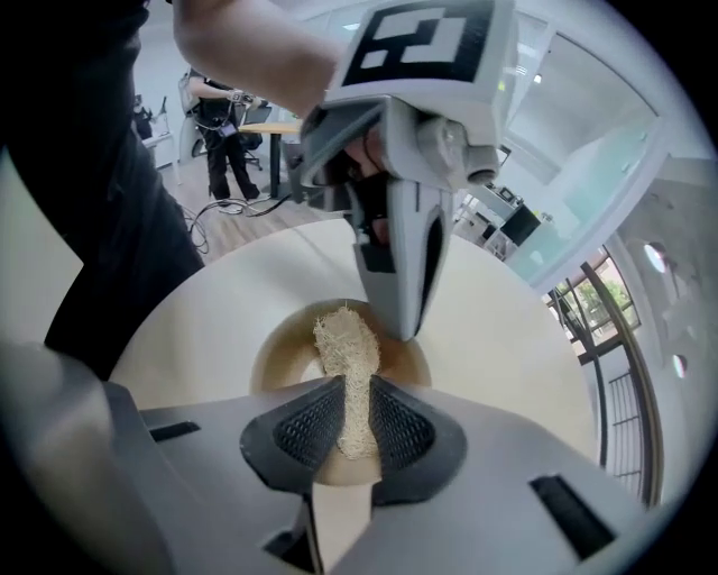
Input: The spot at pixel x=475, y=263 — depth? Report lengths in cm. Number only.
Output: 34.0
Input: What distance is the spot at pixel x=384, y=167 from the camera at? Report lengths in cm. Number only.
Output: 8.5
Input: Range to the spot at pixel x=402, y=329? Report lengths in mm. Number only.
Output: 121
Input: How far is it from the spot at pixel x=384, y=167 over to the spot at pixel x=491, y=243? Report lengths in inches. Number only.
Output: 123.9
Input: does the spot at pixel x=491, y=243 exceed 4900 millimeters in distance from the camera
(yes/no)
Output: no
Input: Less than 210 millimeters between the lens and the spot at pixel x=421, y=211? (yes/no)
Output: yes
